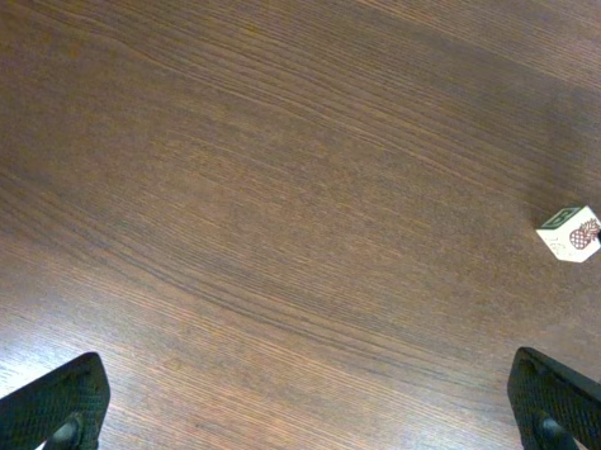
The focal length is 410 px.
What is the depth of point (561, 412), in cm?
7.7
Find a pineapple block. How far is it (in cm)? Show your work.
Location: (568, 232)
Opposite edges: (552, 251), (595, 217)
Size in the image = sqrt((595 - 552)^2 + (251 - 217)^2) = 55 px
True size: about 3.8 cm
Distance = focal length * true size / size in the image = 410 * 3.8 / 55 = 28.3 cm
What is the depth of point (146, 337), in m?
0.328
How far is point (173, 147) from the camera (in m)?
0.330
